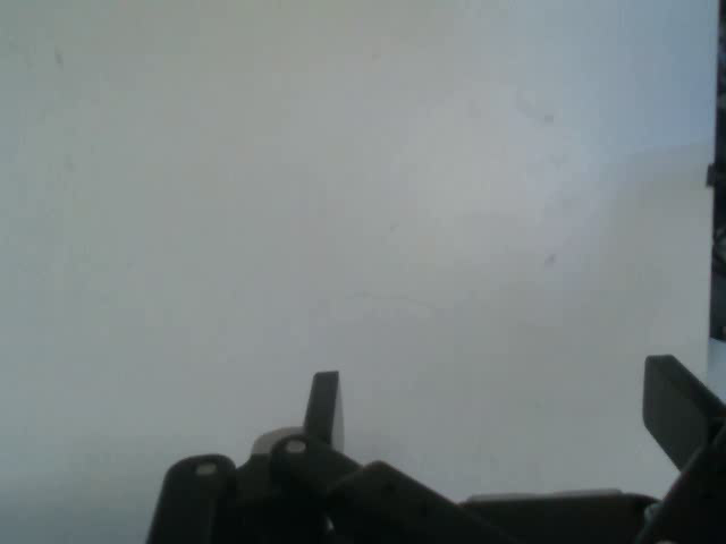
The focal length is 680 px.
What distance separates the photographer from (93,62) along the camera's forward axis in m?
0.315

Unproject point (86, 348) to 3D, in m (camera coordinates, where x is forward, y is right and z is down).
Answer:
(0.307, -0.123, 0.034)

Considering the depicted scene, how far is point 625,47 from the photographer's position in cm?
36.4

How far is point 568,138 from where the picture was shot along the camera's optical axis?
35.5 cm

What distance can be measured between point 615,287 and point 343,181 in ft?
0.492

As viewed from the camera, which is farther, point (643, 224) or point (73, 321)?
point (643, 224)

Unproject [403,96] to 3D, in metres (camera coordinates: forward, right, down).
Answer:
(0.341, 0.020, -0.087)

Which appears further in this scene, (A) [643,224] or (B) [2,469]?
(A) [643,224]

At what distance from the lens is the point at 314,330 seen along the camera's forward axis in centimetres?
32.5

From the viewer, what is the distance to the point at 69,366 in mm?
305

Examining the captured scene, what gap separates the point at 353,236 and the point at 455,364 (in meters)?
0.080

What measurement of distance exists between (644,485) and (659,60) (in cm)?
22.2

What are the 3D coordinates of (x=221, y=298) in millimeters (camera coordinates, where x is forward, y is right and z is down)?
(318, -66, 13)

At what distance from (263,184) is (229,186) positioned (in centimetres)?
1.6

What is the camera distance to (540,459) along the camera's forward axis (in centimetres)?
34.1

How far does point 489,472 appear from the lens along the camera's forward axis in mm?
335

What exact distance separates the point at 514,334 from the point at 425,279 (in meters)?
0.053

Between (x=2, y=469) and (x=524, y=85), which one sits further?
(x=524, y=85)

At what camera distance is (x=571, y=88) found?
14.07 inches

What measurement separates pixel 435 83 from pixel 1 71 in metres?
0.200

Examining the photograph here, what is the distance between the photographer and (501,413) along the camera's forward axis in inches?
13.34
